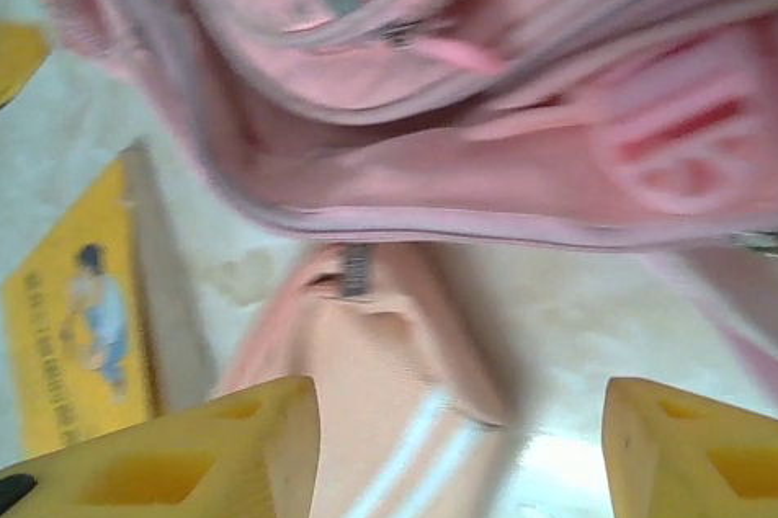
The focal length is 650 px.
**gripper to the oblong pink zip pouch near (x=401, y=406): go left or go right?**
Left

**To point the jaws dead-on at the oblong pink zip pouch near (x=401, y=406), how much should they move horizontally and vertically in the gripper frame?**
Left by 1.9 cm; down by 9.2 cm

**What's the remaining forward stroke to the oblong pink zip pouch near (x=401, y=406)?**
8.9 cm

